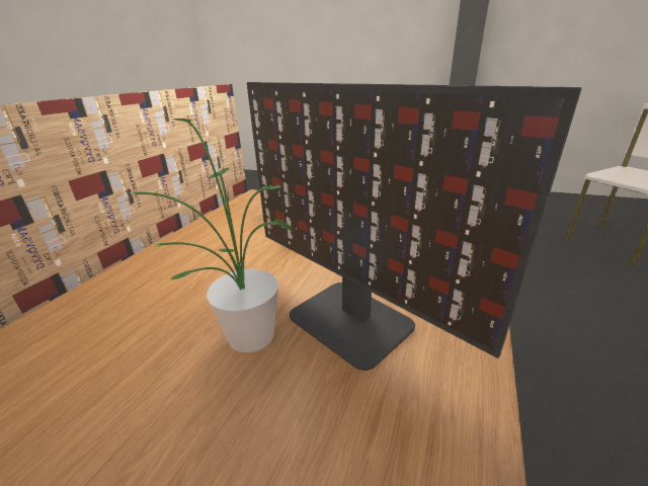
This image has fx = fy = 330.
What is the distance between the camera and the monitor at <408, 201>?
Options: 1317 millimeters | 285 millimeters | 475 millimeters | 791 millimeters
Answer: 475 millimeters
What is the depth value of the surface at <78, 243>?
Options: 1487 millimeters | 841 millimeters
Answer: 841 millimeters
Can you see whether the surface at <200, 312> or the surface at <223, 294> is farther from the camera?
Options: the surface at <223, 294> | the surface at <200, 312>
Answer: the surface at <200, 312>
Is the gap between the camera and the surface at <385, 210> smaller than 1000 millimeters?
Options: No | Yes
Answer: Yes
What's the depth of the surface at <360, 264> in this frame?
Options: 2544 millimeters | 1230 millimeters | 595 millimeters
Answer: 595 millimeters
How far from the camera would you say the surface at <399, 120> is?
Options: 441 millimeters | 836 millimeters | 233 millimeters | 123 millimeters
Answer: 441 millimeters
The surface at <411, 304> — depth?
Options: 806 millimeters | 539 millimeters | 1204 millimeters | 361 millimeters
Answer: 539 millimeters
